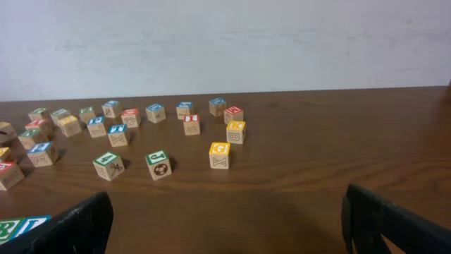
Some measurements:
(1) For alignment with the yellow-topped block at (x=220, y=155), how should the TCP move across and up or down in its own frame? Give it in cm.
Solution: It's 0.6 centimetres to the left and 11.5 centimetres down in the gripper's frame.
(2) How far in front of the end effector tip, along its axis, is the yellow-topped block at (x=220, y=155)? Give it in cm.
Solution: Looks like 22.7 centimetres.
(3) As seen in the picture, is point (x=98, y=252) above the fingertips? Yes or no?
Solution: No.
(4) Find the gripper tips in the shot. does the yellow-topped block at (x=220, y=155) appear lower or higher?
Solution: The yellow-topped block at (x=220, y=155) is higher in the shot.
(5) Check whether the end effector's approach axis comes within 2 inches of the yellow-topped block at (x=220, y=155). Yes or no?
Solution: No.
